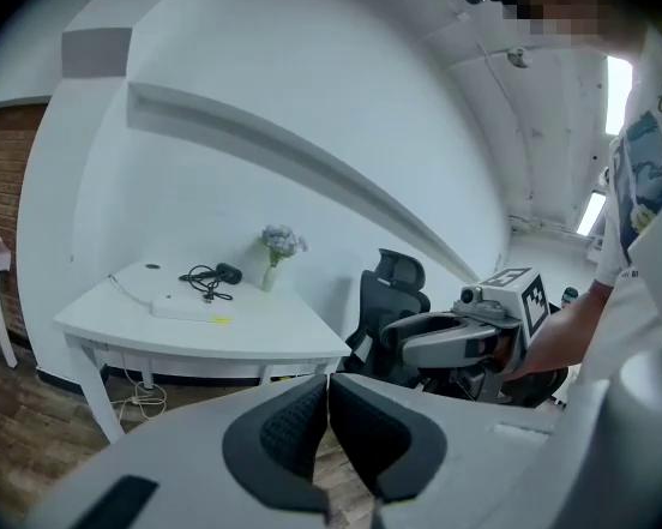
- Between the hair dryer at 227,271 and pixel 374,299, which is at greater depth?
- I'd go with pixel 374,299.
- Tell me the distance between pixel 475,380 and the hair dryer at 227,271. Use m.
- approx 0.908 m
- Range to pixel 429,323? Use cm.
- Maybe 20.4 cm.
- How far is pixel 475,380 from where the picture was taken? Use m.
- 0.150 m, roughly.
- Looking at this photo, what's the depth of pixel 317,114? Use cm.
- Roughly 77.8 cm from the viewpoint.
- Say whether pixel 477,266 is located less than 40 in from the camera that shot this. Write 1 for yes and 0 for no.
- 0
